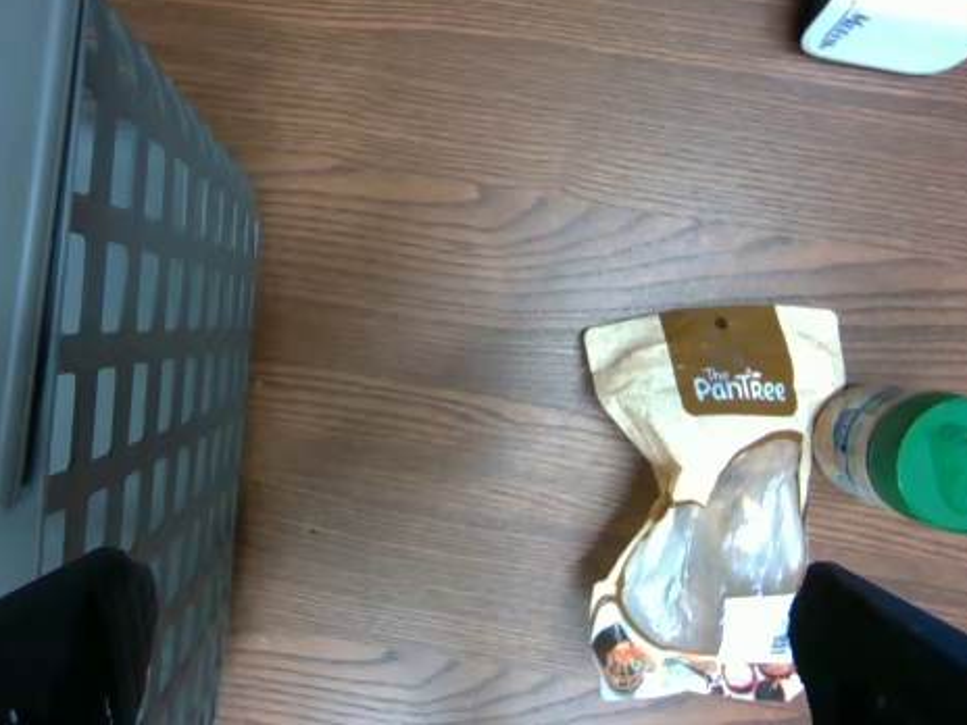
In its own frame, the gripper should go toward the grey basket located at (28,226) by 85 millimeters to the left and 36 millimeters up.
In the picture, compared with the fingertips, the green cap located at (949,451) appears higher.
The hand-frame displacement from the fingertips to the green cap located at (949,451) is 231 millimeters to the right, 111 millimeters down and 197 millimeters forward.
